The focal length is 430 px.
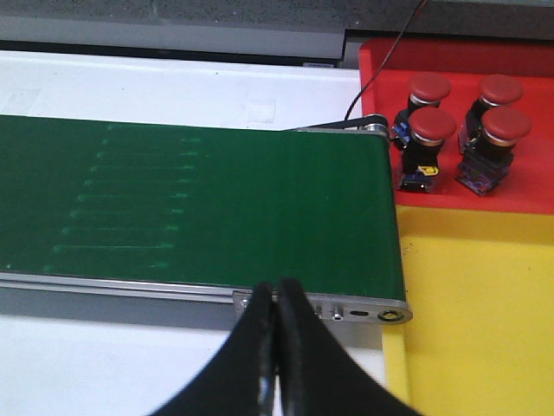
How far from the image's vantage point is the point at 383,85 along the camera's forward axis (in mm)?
510

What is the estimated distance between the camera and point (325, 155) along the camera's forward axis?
13.52 inches

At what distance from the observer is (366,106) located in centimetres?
44.1

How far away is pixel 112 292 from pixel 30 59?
0.41 m

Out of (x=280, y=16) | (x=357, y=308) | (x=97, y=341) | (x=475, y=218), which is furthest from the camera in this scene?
(x=280, y=16)

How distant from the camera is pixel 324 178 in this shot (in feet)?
1.08

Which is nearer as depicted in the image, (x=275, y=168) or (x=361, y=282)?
(x=361, y=282)

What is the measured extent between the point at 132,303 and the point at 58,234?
0.08m

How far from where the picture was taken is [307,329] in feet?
0.28

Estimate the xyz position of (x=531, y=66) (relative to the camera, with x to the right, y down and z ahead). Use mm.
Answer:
(302, -154, 504)

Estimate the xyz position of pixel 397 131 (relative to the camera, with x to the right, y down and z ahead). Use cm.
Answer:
(12.4, -6.7, 42.9)

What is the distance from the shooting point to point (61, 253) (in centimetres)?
28.8

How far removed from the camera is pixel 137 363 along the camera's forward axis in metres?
0.31

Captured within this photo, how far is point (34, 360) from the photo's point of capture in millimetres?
314

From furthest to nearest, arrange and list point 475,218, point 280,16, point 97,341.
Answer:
point 280,16 → point 475,218 → point 97,341

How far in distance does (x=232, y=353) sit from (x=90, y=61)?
0.56 meters

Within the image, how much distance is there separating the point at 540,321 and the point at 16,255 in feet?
1.24

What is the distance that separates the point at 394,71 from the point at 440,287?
29.0 cm

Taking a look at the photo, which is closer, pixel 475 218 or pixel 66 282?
pixel 66 282

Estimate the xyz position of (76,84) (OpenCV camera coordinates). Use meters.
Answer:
(-0.238, -0.137, 0.517)

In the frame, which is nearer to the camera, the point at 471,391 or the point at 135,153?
the point at 471,391

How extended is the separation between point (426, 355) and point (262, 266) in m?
0.14

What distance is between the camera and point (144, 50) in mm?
551
